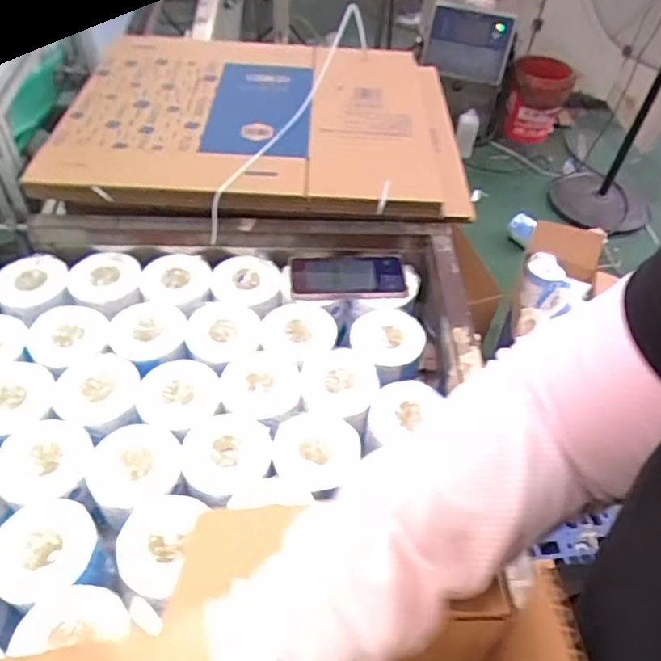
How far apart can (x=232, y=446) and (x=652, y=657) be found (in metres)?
0.505

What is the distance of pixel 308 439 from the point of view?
65.5cm

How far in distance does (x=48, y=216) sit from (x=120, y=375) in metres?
0.318

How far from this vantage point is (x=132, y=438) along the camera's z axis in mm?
637

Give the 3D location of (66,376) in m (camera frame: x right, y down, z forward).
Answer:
(-0.320, 0.055, 0.692)

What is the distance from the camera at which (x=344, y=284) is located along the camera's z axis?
807 millimetres

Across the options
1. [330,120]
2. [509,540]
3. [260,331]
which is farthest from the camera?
[330,120]

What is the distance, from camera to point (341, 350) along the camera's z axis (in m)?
0.738

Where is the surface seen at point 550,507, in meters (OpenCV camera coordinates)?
(0.117, 0.094, 0.305)

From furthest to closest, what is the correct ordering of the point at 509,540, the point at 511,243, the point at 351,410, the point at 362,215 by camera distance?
1. the point at 511,243
2. the point at 362,215
3. the point at 351,410
4. the point at 509,540

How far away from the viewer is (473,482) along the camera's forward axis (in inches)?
11.68

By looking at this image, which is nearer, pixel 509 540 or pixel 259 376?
pixel 509 540

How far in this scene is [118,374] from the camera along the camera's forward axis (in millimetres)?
697

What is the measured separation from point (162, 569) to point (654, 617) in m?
0.470

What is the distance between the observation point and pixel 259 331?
759mm

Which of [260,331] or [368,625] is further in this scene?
[260,331]

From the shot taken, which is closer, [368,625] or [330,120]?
[368,625]

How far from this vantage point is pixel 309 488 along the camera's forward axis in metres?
0.615

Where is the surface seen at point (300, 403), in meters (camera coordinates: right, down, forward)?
(-0.036, 0.088, 0.686)

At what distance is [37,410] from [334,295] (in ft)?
1.300

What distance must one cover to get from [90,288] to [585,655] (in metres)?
0.741

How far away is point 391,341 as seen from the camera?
0.761 m

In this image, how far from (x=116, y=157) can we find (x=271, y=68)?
1.316ft
